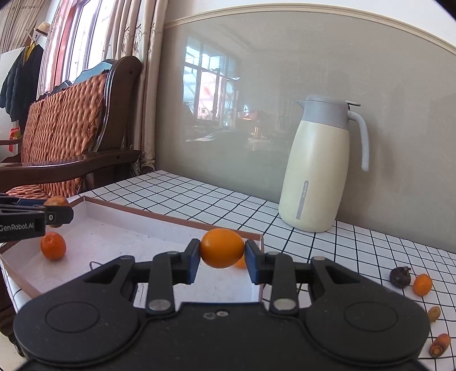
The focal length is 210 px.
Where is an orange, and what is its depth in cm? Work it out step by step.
Position in the image: (222, 246)
Edge pixels: (222, 228), (222, 268)
Apparent size = 268 - 228 = 40 px
Actual size ~ 2.7 cm
Distance from the camera = focal length * actual size / apparent size = 210 * 2.7 / 40 = 14.2 cm
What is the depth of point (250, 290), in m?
0.25
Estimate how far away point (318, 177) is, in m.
0.38
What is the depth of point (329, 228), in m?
0.42
